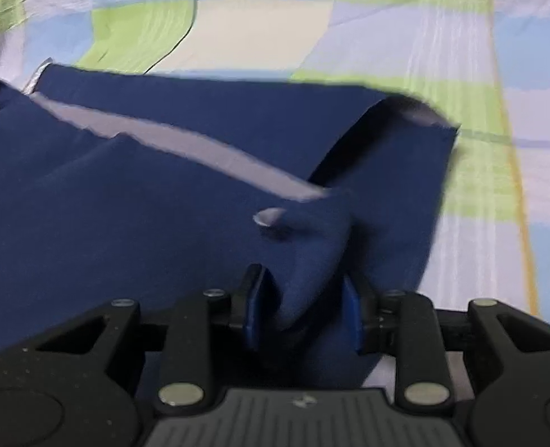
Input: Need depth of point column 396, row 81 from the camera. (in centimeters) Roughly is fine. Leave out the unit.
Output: 31
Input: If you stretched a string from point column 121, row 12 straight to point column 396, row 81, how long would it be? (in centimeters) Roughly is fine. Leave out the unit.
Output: 38
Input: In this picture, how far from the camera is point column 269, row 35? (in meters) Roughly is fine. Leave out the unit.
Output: 0.41
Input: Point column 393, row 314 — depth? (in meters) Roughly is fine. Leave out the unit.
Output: 0.10
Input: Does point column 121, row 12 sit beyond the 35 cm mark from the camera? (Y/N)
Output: Y
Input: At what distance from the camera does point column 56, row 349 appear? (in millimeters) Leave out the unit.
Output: 74
